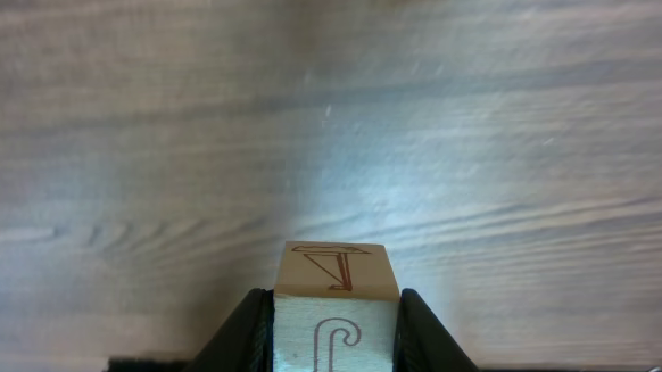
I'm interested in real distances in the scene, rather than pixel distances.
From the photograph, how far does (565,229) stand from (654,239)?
58 mm

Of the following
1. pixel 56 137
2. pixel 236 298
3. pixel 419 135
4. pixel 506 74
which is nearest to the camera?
pixel 506 74

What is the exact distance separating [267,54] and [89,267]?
0.266m

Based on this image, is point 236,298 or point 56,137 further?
point 236,298

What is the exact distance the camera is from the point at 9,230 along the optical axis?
12.08 inches

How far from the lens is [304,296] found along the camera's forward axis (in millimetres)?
84

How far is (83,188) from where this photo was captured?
0.270 meters

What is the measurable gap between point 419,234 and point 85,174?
0.805 ft

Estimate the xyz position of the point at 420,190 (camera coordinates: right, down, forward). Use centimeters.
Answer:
(5.9, 0.3, 24.5)

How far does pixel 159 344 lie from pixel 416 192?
0.327 metres

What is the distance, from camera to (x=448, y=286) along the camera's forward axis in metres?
0.298

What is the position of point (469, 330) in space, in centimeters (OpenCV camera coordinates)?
(12.2, 12.8, 32.9)

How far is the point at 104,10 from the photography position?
19.4 cm

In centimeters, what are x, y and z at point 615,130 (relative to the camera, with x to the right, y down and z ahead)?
(16.0, -3.1, 20.8)

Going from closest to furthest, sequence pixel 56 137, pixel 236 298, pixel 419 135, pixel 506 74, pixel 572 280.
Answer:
pixel 506 74 → pixel 419 135 → pixel 56 137 → pixel 572 280 → pixel 236 298

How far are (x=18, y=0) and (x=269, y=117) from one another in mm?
148

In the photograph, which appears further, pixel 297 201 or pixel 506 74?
pixel 297 201

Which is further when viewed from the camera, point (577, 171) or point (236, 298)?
point (236, 298)

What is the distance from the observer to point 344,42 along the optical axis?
19.3 cm

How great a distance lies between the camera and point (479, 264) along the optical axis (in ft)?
0.919

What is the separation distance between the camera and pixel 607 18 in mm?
175

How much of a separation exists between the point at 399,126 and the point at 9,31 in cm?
23.2

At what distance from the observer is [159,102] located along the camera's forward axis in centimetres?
22.3
